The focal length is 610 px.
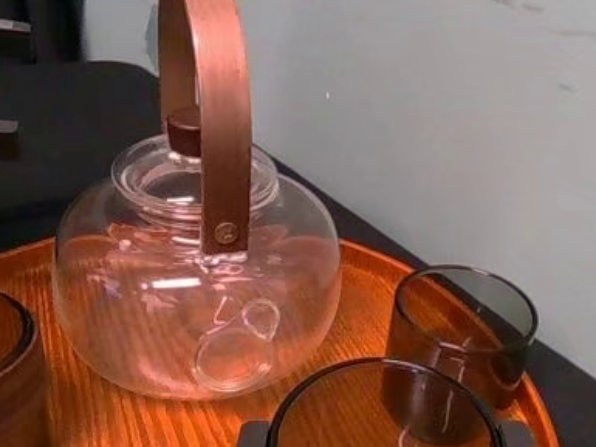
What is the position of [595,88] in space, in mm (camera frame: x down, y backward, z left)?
(-69, -302, -152)

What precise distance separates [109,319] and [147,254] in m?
0.035

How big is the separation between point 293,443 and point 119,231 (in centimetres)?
13.9

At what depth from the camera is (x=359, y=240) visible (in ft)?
1.460

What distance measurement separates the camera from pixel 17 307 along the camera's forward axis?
261mm

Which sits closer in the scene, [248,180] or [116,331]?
[248,180]

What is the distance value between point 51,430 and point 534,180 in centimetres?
28.1

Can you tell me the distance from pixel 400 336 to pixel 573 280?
127mm

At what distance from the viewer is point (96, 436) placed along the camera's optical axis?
274 millimetres

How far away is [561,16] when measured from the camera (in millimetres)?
312

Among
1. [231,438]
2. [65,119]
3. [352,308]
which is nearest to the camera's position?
[231,438]

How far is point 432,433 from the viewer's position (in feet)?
0.621

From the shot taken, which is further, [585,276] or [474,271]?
[585,276]

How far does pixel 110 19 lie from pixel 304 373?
0.715m

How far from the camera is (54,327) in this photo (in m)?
0.342

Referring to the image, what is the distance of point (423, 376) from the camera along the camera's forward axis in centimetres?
18.7

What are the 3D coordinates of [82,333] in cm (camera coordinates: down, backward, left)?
(5.0, -28.4, 9.7)

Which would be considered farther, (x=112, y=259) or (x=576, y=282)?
(x=576, y=282)

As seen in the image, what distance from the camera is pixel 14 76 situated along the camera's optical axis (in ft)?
2.421

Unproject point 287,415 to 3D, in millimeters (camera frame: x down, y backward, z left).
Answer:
(57, -178, 3)

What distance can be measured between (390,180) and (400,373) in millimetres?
278

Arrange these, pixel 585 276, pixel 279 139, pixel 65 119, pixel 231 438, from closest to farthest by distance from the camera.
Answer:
pixel 231 438
pixel 585 276
pixel 279 139
pixel 65 119

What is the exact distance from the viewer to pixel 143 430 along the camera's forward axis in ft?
0.912
